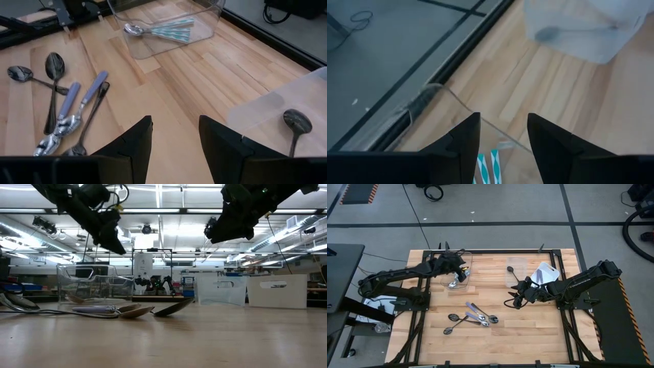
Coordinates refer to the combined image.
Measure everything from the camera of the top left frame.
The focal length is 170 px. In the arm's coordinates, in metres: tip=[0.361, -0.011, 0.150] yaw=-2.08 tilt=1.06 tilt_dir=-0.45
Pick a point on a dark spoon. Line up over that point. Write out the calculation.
Dark spoon: pixel (296, 123)
Where the gripper would land: (179, 179)
Error right in the image ≈ 0.190 m
Error up in the image ≈ 0.076 m
Image right, in the arm's axes = (cos(yaw), sin(yaw)) = (cos(-2.08), sin(-2.08)) = (-0.487, -0.873)
Image up, in the arm's axes = (-sin(yaw), cos(yaw)) = (0.873, -0.487)
Move = error right × image right + error up × image up = 0.190 × (-0.487, -0.873) + 0.076 × (0.873, -0.487) = (-0.026, -0.203) m
Target = tip + move = (0.361, -0.011) + (-0.026, -0.203) = (0.335, -0.214) m
Distance to move = √((-0.026)² + (-0.203)²) = 0.205 m
Lined up to begin with (within 0.02 m)? 0.205 ≥ 0.02, so no
